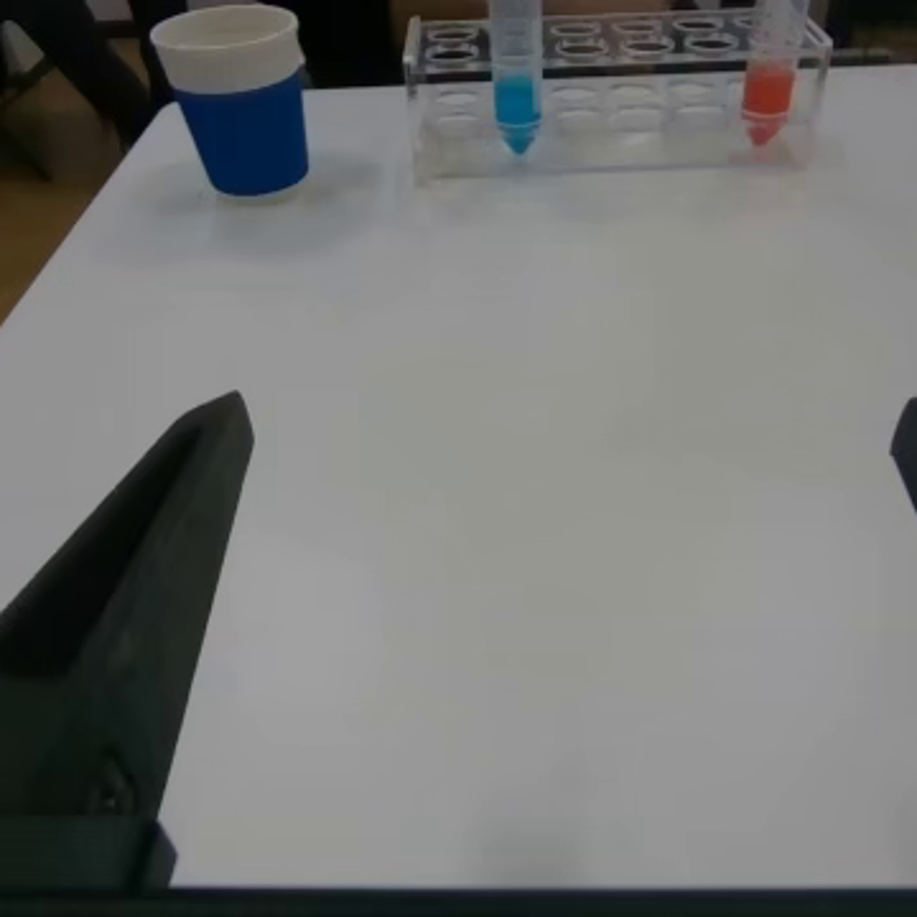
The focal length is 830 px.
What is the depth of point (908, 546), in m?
0.280
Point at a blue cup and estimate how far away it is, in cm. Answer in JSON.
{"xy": [230, 49], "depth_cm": 40.7}
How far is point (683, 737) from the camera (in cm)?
23.2
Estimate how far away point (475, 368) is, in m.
0.359
